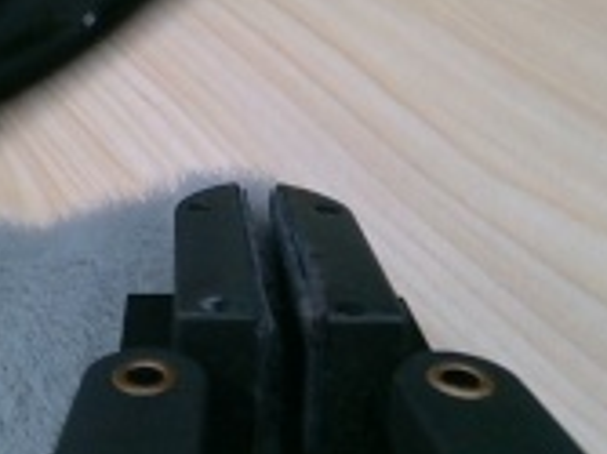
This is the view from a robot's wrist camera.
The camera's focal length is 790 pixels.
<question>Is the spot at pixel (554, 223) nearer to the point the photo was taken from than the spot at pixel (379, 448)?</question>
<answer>Nope.</answer>
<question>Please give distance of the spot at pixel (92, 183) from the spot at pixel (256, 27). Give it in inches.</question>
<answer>Somewhere around 3.2 inches.</answer>
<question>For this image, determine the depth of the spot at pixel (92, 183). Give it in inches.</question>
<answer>Maybe 8.8 inches.</answer>
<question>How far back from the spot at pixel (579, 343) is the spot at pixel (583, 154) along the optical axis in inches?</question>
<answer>The gap is 1.3 inches.</answer>
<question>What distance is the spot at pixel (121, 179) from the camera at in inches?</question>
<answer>The spot at pixel (121, 179) sits about 8.9 inches away.</answer>
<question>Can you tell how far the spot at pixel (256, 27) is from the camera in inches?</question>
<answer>It's roughly 10.4 inches from the lens.</answer>
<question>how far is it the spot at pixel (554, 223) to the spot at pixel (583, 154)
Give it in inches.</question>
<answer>It's about 1.0 inches.</answer>
